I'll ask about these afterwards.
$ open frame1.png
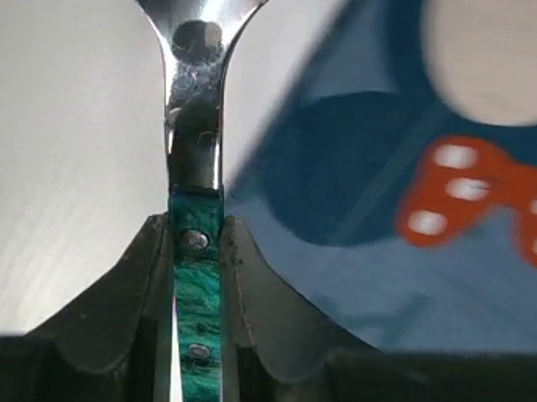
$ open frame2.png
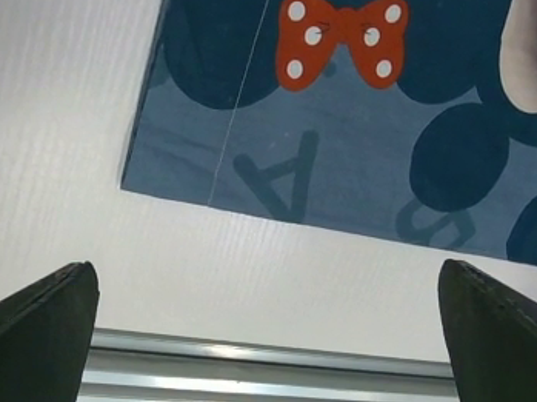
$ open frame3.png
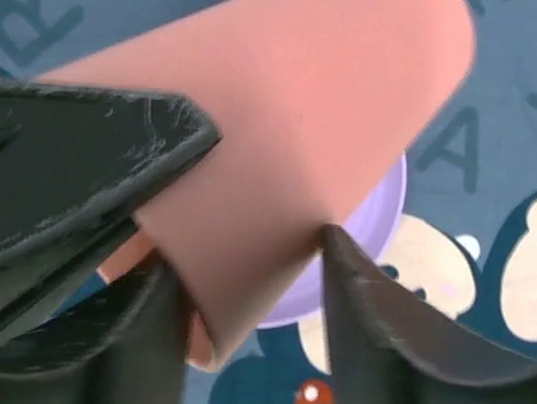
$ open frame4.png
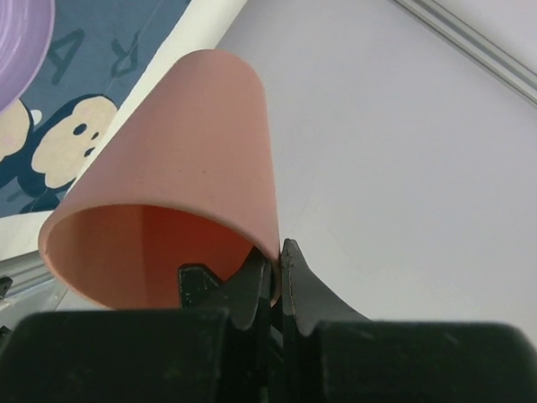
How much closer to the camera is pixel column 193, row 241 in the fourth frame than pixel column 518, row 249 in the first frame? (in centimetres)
8.3

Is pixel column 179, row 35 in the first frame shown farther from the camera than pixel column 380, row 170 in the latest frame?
No.

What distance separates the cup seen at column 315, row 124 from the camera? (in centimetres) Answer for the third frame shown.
13.8

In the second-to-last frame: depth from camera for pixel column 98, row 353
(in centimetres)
7.4

